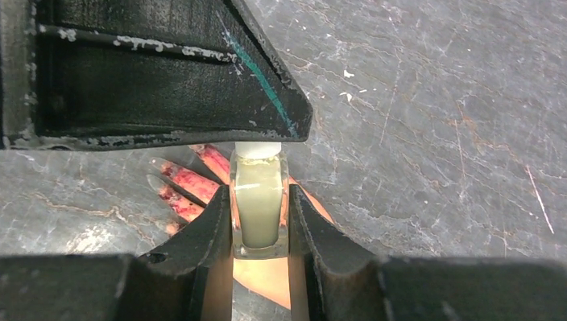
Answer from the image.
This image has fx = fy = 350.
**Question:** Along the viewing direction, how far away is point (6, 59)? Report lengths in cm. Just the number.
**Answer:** 5.9

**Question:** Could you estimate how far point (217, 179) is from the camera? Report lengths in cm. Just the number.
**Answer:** 28.8

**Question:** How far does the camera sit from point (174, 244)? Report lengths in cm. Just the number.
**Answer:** 8.6

